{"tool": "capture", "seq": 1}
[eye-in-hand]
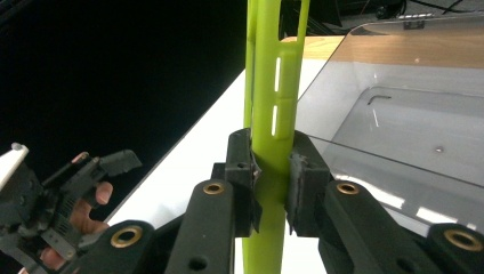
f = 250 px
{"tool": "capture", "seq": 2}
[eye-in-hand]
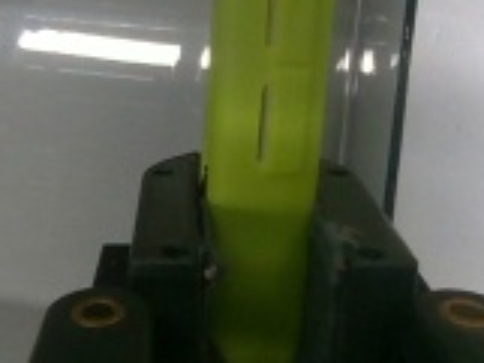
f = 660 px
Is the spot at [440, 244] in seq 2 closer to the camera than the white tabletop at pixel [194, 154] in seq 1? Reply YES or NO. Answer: YES
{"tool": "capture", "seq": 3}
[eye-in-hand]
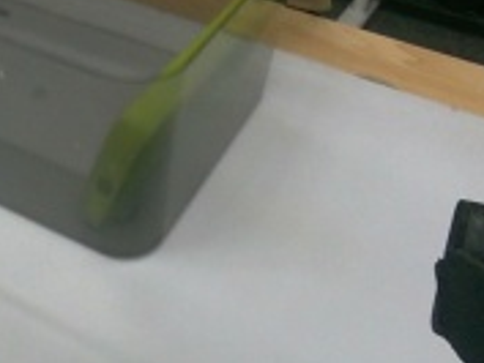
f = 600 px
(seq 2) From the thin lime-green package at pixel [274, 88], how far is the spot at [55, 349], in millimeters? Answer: 42 millimeters
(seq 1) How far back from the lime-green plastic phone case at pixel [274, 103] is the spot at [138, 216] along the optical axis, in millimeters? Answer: 339 millimeters
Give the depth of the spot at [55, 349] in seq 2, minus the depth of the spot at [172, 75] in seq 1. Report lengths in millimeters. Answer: -996 millimeters
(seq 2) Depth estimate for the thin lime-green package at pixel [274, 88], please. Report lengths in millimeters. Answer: 84 millimeters
